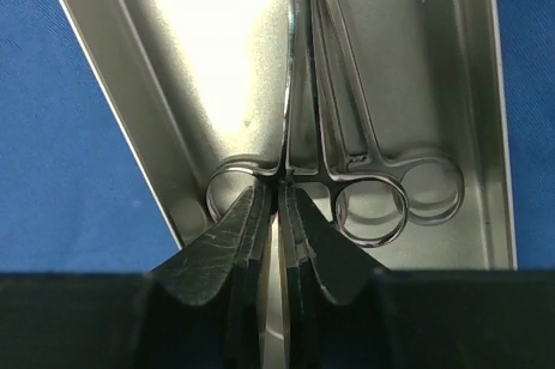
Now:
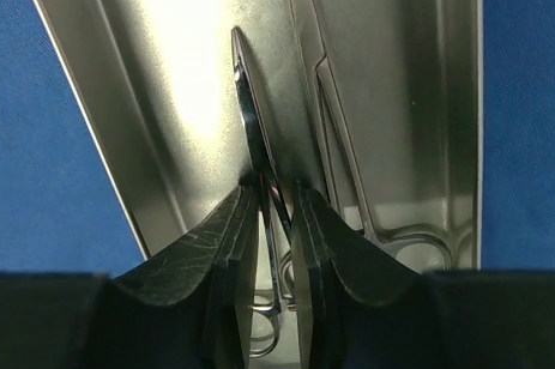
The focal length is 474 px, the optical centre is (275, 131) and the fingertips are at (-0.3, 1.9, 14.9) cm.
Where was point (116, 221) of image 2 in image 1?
[114, 154]
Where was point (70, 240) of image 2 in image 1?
[68, 179]
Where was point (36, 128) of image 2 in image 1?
[25, 53]
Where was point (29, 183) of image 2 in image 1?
[22, 117]
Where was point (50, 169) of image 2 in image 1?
[43, 99]
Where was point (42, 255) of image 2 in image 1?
[41, 198]
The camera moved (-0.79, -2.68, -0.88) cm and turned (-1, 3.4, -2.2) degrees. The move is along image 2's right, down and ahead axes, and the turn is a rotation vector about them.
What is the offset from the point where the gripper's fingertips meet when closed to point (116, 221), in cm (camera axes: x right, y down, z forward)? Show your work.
Same point in image 1: (114, 154)
Lens distortion: small
With the camera's turn undone = (114, 154) rotated by (1, -3.4, 2.2) degrees = (81, 139)
Parallax in y = 139 - 221 = -82 px
Pixels from centre = 139 - 131 = 8 px
Depth = (focal length · move down - pixels from centre · move ahead) / parallax = (474 · (-2.68) - 8 · (-0.88)) / (-82) = (-1270.32 - (-7.04)) / (-82) = -1263.28 / (-82) = 15.4 cm
Right of the camera = (x - centre x) · depth / focal length = (116 - 275) · 15.4 / 474 = -5.2 cm
Down from the camera = (y - centre y) · depth / focal length = (221 - 131) · 15.4 / 474 = 2.9 cm
Offset = (right, down, depth) - fingertips = (-5.2, 2.9, 15.4) - (-0.3, 1.9, 14.9) = (-4.9, 1.0, 0.5) cm
Between the fingers? maybe
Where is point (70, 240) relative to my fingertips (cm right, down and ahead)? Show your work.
Same point in image 1: (68, 179)
Lens distortion: small
With the camera's turn undone = (68, 179) rotated by (1, -3.4, 2.2) degrees = (32, 163)
Parallax in y = 163 - 240 = -77 px
Pixels from centre = 163 - 131 = 32 px
Depth = (focal length · move down - pixels from centre · move ahead) / parallax = (474 · (-2.68) - 32 · (-0.88)) / (-77) = (-1270.32 - (-28.16)) / (-77) = -1242.16 / (-77) = 16.1 cm
Right of the camera = (x - centre x) · depth / focal length = (70 - 275) · 16.1 / 474 = -7.0 cm
Down from the camera = (y - centre y) · depth / focal length = (240 - 131) · 16.1 / 474 = 3.7 cm
Offset = (right, down, depth) - fingertips = (-7.0, 3.7, 16.1) - (-0.3, 1.9, 14.9) = (-6.7, 1.8, 1.2) cm
Between the fingers? no
